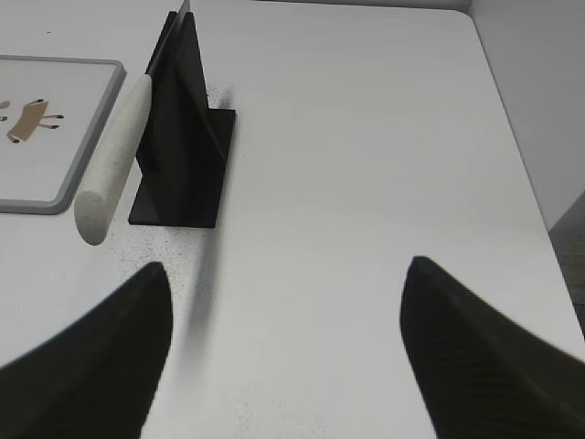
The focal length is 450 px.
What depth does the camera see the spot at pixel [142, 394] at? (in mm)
94 millimetres
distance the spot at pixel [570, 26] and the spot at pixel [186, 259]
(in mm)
397 millimetres
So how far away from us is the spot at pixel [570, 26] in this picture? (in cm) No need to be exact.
40 centimetres
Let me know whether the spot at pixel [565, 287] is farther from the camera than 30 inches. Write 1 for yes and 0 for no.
0
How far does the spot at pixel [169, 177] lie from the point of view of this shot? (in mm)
364 millimetres
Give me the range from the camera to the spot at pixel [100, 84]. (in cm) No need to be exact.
52 centimetres
